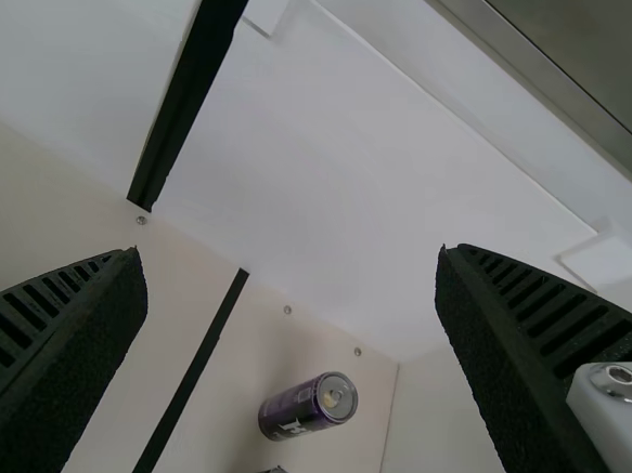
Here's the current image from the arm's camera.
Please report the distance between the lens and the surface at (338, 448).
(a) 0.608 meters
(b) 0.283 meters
(a) 0.608 meters
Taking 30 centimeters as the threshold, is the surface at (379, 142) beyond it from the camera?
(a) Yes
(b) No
(a) Yes
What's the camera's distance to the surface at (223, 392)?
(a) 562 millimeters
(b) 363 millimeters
(a) 562 millimeters
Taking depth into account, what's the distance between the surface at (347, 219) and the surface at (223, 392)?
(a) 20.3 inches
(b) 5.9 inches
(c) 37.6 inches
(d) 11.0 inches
(d) 11.0 inches
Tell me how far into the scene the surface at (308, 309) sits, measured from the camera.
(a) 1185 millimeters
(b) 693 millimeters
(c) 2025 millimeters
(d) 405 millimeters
(b) 693 millimeters
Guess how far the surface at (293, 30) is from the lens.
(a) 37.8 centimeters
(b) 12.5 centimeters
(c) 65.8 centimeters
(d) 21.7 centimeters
(a) 37.8 centimeters
